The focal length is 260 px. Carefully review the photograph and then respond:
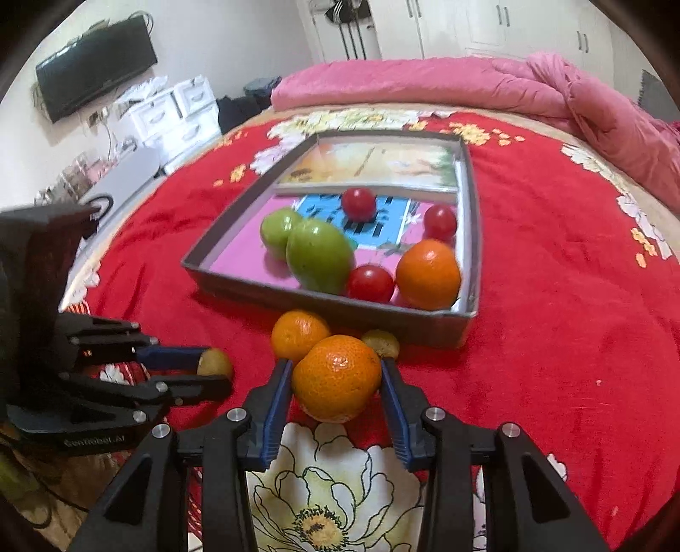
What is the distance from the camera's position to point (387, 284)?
0.497 feet

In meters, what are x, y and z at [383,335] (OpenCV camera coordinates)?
(0.026, 0.022, 0.144)

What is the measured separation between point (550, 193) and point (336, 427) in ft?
1.021

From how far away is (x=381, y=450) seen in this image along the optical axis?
0.387 feet

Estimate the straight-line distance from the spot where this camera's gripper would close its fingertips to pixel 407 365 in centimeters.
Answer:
4.2

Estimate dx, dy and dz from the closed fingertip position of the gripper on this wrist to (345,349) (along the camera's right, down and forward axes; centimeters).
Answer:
(0.2, -1.5, -2.3)

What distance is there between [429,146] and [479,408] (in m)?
0.326

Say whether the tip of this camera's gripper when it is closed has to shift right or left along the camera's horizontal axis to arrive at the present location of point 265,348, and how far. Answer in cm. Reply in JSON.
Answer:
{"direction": "left", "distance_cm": 5.0}

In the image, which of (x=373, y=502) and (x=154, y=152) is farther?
(x=154, y=152)

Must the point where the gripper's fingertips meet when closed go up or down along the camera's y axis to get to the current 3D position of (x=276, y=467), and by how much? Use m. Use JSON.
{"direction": "down", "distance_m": 0.060}

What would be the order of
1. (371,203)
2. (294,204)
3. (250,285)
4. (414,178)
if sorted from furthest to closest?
(294,204)
(414,178)
(371,203)
(250,285)

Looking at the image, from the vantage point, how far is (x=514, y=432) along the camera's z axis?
6.1 cm

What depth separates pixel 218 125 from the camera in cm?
122.0

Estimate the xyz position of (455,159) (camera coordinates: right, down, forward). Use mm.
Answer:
(146, -171, 267)

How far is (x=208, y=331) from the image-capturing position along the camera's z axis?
18.7 cm

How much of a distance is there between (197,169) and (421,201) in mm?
446

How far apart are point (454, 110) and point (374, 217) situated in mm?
503

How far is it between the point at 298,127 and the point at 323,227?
0.416m

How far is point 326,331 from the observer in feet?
0.496

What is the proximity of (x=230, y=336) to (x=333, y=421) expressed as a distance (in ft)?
0.371

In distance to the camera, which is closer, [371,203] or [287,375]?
[287,375]

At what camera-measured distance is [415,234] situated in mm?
205

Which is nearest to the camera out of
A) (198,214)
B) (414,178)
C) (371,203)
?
(371,203)

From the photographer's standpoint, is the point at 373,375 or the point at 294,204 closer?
the point at 373,375

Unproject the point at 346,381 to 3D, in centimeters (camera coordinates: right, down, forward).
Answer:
(0.4, 3.3, 9.8)

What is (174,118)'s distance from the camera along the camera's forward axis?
95.1cm

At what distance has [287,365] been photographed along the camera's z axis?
0.111 m
